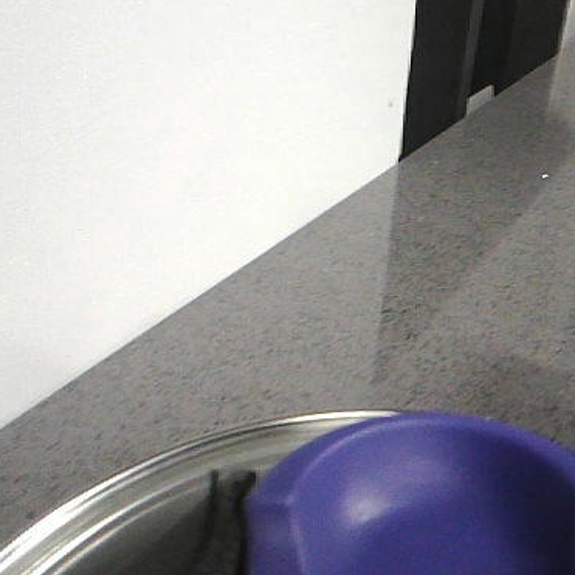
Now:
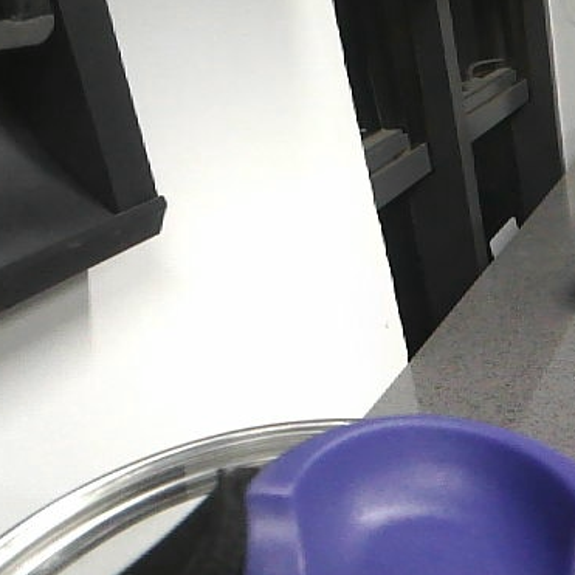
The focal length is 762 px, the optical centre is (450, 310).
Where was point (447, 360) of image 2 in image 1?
[445, 172]
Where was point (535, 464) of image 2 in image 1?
moved
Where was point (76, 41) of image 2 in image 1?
out of view
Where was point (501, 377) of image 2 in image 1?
[511, 205]
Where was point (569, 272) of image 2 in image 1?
out of view
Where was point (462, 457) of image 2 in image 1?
moved
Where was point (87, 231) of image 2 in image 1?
out of view
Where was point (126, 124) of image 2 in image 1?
out of view
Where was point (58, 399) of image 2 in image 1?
out of view
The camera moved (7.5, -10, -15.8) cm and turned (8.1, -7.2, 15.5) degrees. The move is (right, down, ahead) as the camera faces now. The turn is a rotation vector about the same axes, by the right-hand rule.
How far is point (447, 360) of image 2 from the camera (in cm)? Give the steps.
Same point in image 1: (445, 172)
Lens distortion: small
With the camera's turn undone = (445, 172) rotated by (-8.1, 7.2, -15.5) degrees = (517, 273)
Disparity in y = 273 - 360 = -87 px
Pixels from centre = 273 - 310 = -37 px
Depth = (focal length × move down - pixels from centre × move ahead) / disparity = (762 × (-10) - (-37) × (-15.8)) / (-87) = (-7620 - 584.6) / (-87) = -8204.6 / (-87) = 94.3 cm
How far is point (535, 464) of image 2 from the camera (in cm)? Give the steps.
Same point in image 1: it moved, so can't triangulate
Depth by eye ≈ 12.0 cm
